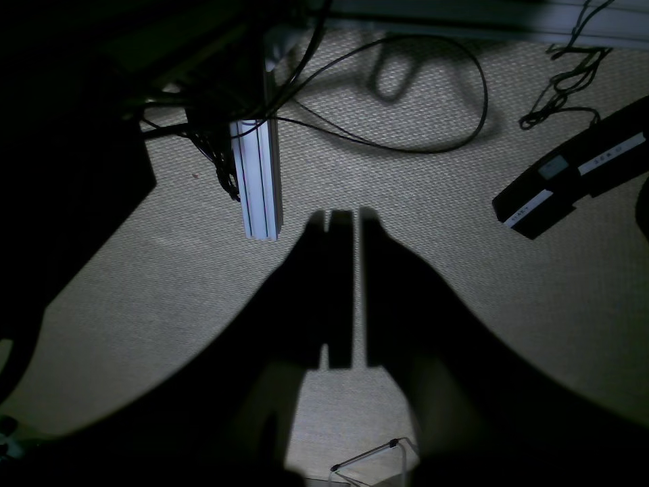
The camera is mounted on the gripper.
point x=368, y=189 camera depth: 27.4in.
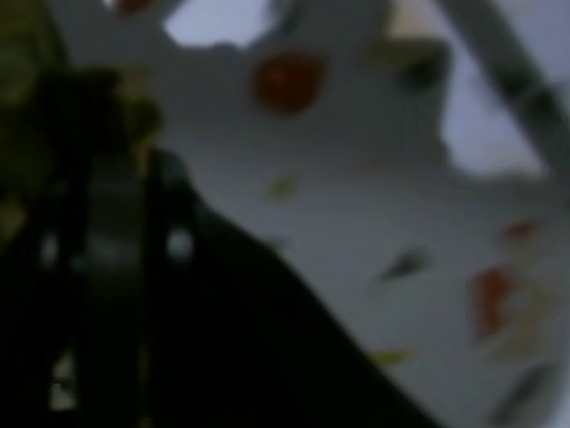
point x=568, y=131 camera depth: 6.3in.
